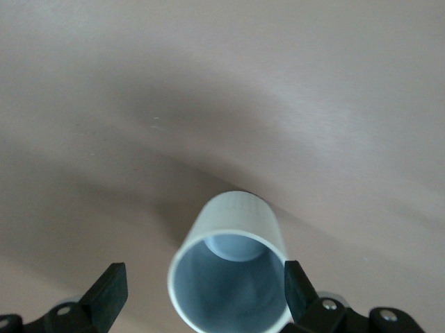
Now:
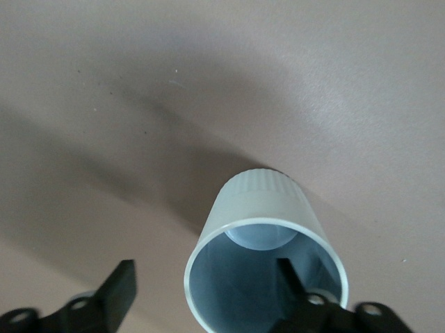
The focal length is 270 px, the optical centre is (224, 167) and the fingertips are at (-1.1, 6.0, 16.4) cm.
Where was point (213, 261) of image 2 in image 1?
[195, 267]
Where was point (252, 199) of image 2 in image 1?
[228, 214]
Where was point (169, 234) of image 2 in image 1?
[157, 250]
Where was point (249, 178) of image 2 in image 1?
[226, 199]
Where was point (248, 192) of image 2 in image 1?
[226, 209]
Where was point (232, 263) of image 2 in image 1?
[211, 270]
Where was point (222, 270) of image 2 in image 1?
[201, 275]
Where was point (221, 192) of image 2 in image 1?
[204, 208]
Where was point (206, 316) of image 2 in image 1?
[191, 315]
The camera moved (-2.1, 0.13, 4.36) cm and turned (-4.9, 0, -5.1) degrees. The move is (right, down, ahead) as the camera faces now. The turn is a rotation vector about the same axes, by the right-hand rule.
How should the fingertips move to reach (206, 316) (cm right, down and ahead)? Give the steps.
In image 1: (191, 315)
Lens distortion: small
Corrected for the turn = (191, 315) rotated by (4.9, 0, 5.1) degrees = (181, 283)
Shift in y = 283 − 316 = -33 px
Pixels from centre = 283 − 167 = 116 px
Depth = (focal length × move down − pixels from centre × move ahead) ÷ shift = (270 × 0.13 − 116 × 4.36) ÷ (-33) = (35.1 − 505.76) ÷ (-33) = -470.66 ÷ (-33) = 14.3 cm
Right of the camera = (x − centre x) × depth ÷ focal length = (206 − 224) × 14.3 ÷ 270 = -1.0 cm
Down from the camera = (y − centre y) × depth ÷ focal length = (316 − 167) × 14.3 ÷ 270 = 7.9 cm
From the fingertips = (right, down, depth) − fingertips = (-1.0, 7.9, 14.3) − (-1.1, 6.0, 16.4) = (0.1, 1.9, -2.1) cm
Would the fingertips close on that exact spot? maybe
